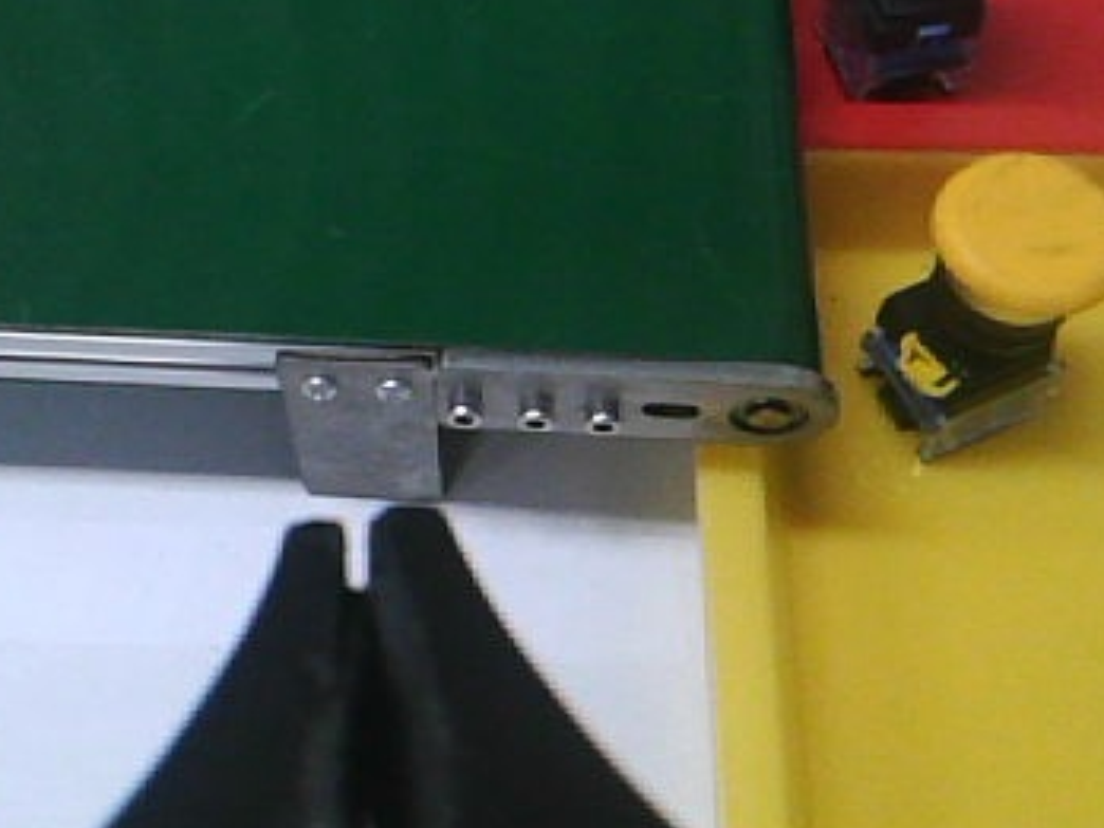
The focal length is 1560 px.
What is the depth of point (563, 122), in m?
0.350
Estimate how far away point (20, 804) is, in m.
0.344
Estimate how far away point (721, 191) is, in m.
0.337
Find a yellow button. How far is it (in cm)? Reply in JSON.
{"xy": [1029, 233], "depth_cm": 31.7}
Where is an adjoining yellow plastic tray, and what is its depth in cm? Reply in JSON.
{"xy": [1048, 677], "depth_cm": 34.3}
